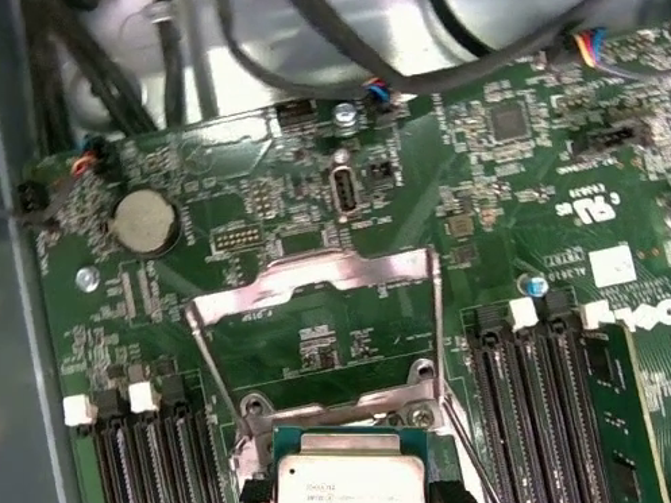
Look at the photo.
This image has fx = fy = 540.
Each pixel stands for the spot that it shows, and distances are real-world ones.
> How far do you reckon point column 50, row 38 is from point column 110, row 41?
22 mm
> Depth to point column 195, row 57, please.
197 mm
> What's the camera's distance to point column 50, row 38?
197 mm
